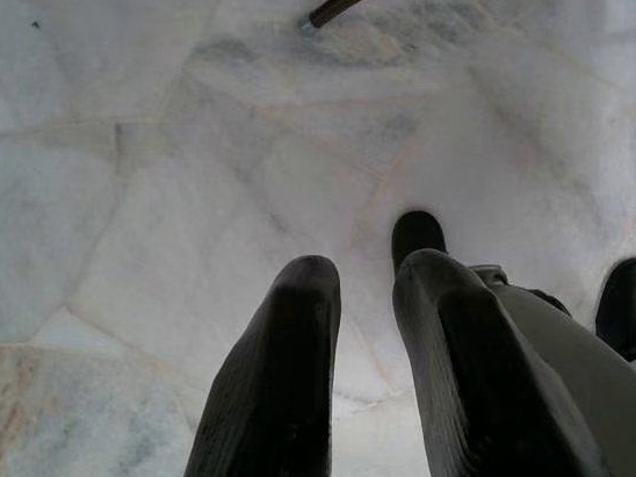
I need to know: is the pale tiled floor near column 109, row 136 over 1000 millimetres from the camera? Return JSON. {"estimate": false}
I need to know: is the spot at column 206, row 290 over 1100 millimetres from the camera? Return JSON. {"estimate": false}
I need to know: is the spot at column 165, row 332 over 990 millimetres from the camera? Return JSON. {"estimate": false}
I need to know: is the spot at column 84, row 179 over 500 millimetres from the camera? Return JSON. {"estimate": true}
I need to know: is the spot at column 533, row 226 over 500 millimetres from the camera? Return JSON. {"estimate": true}
I need to know: is the spot at column 440, row 168 over 1100 millimetres from the camera? Return JSON. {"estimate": false}
Estimate the camera's range to the spot at column 624, row 199. (Unit: mm) A rough figure will do. Return JSON. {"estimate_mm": 612}
